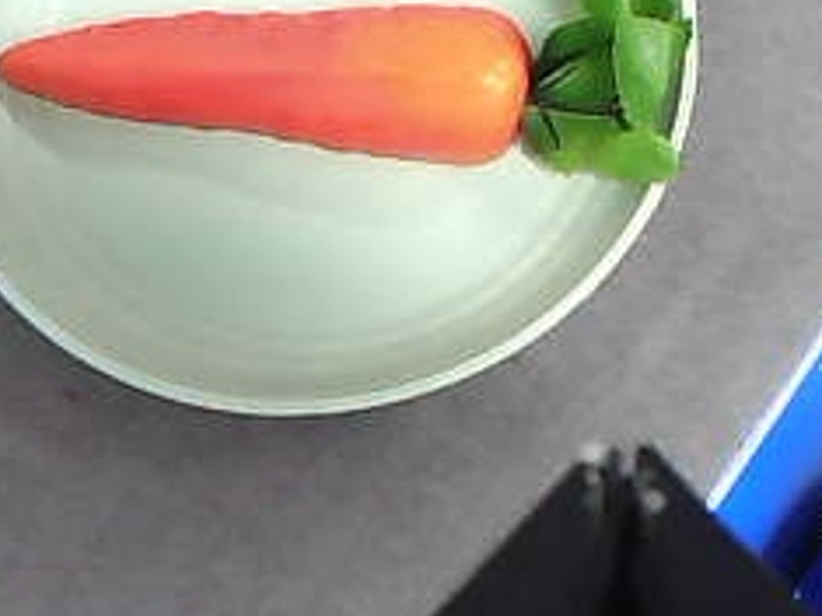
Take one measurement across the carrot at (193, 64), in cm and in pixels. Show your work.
Actual size ≈ 13.5 cm
Endpoints: (6, 50), (526, 90)
Size in pixels = √((526 - 6)² + (90 - 50)²) = 522 px
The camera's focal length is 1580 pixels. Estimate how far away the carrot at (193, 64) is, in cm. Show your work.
Depth = focal length × actual size / size in pixels = 1580 × 13.5 / 522 = 40.9 cm
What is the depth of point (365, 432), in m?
0.408
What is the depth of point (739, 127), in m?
0.441
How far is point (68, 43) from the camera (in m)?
0.414
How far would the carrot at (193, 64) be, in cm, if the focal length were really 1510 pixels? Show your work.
Depth = focal length × actual size / size in pixels = 1510 × 13.5 / 522 = 39.1 cm
